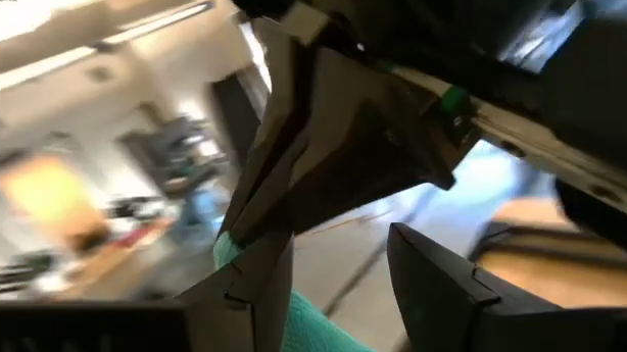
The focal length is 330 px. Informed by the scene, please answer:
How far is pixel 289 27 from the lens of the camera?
12.0 centimetres

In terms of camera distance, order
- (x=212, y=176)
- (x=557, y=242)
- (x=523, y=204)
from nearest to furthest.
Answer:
(x=557, y=242) → (x=523, y=204) → (x=212, y=176)

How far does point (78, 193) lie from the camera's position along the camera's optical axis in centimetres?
352.9

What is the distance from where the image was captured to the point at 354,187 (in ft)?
0.349

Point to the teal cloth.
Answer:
(311, 336)

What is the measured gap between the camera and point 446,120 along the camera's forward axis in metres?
0.091

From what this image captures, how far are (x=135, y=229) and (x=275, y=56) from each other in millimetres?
3531

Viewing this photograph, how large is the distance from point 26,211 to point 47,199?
0.663 feet

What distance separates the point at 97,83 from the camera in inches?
143.79

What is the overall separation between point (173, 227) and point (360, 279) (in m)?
1.986

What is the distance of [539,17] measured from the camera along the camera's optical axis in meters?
0.097

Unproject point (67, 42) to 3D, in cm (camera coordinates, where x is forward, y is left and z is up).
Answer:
(346.9, 258.6, 140.9)

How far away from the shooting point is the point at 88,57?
360.6 cm

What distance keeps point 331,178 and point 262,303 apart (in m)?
0.051

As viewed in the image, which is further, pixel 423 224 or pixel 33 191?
pixel 33 191

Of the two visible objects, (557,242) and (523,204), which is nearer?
(557,242)

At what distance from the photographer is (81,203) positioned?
11.571 feet

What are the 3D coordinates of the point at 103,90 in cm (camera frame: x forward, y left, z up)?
(368.4, 234.7, 95.9)
